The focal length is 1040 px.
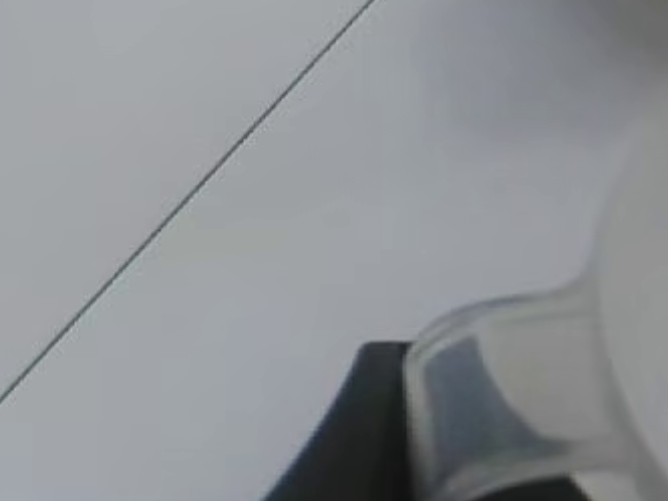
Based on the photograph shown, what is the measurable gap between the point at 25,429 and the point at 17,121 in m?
0.157

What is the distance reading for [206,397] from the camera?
1.688ft

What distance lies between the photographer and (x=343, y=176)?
0.528 metres

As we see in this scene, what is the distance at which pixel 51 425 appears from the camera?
522mm

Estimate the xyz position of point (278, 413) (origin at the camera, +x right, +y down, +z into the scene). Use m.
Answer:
(-0.026, 0.077, 0.508)

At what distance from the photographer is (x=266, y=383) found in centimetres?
51.2

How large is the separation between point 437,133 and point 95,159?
0.176 metres

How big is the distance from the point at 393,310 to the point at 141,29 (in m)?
0.204

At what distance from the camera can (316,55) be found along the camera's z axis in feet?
1.786

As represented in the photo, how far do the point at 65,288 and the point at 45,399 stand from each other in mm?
54

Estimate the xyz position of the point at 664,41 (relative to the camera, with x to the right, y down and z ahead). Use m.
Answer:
(0.170, -0.108, 0.518)

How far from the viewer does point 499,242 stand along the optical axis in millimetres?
510

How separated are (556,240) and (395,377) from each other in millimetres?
410

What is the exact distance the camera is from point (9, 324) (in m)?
0.535

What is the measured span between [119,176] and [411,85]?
156 millimetres

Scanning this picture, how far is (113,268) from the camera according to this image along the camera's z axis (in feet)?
1.750

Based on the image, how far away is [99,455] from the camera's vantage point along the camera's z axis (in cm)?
51.7

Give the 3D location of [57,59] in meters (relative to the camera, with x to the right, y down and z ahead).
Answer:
(-0.146, -0.102, 0.562)
